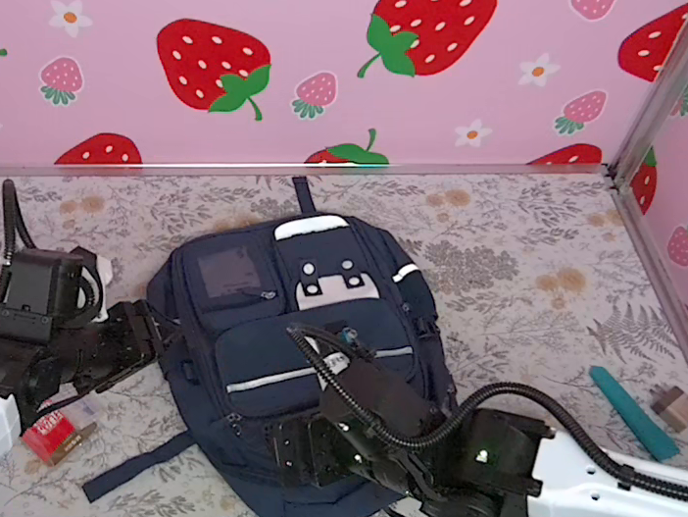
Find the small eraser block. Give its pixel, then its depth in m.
(680, 410), 0.934 m
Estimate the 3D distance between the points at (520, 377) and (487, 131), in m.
0.45
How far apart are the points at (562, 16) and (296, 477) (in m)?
0.79
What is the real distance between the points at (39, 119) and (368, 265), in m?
0.60
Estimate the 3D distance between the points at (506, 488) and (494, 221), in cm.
73.2
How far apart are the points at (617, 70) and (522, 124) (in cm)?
16.1
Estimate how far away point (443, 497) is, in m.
0.54
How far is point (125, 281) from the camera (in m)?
1.10
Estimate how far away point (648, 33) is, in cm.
108.7
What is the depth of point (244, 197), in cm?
121.0
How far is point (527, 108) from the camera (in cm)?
118.3
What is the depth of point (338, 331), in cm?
67.2
